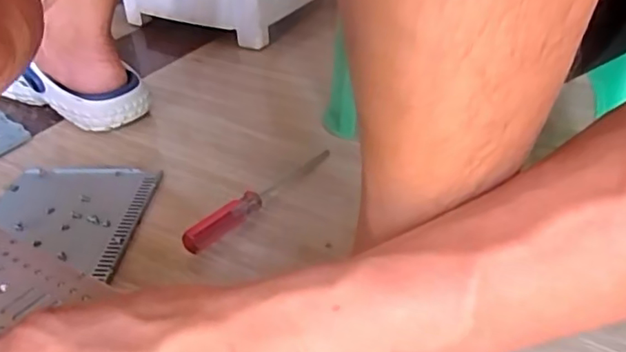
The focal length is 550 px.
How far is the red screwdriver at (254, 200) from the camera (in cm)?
53.7
